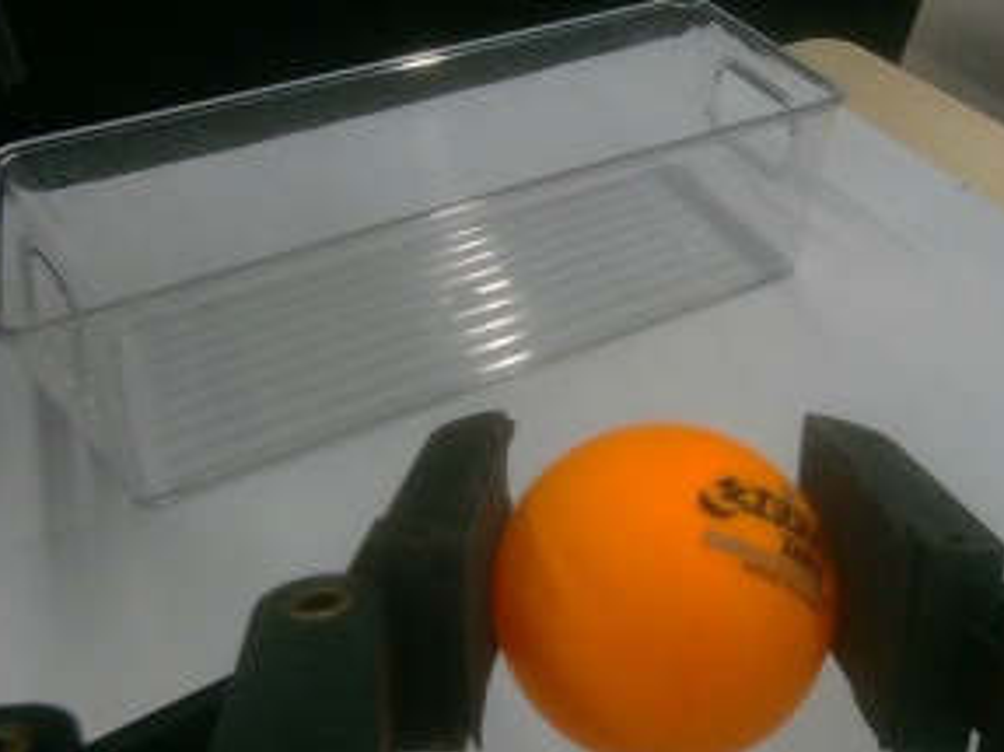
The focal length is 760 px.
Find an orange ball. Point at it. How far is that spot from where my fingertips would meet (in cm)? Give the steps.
Where the fingertips would meet: pixel (643, 463), depth ≈ 11.2 cm
Orange ball: pixel (662, 585), depth ≈ 7.2 cm
Forward = object depth − fingertip depth = 7.2 − 11.2 = -4.0 cm
Right of the fingertips ≈ -0.1 cm
Down from the fingertips ≈ 0.9 cm
Total distance = √(forward² + right² + down²) = √((-4.0)² + (-0.1)² + 0.9²) = 4.1 cm
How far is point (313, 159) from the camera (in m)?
0.279
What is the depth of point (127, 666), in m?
0.200
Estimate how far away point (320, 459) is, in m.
0.245
